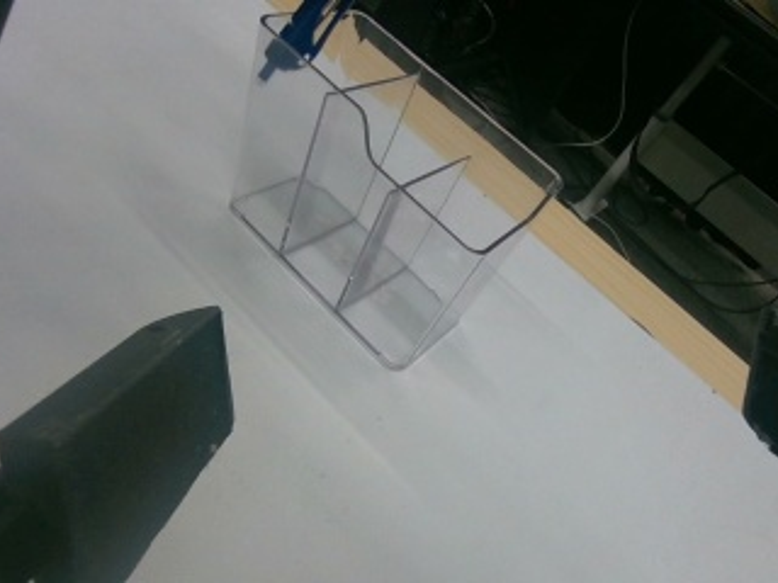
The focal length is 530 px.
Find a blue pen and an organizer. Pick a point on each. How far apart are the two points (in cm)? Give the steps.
Blue pen: pixel (292, 30), depth ≈ 21.3 cm
Organizer: pixel (392, 190), depth ≈ 20.0 cm
Offset in the image plane ≈ 8.0 cm
Depth offset = 21.3 − 20.0 = 1.3 cm
Distance = √(offset in the image plane² + depth offset²) = √(8.0² + 1.3²) = 8.1 cm
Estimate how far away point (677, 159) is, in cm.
150.7
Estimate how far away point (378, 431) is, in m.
0.23
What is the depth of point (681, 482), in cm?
28.3
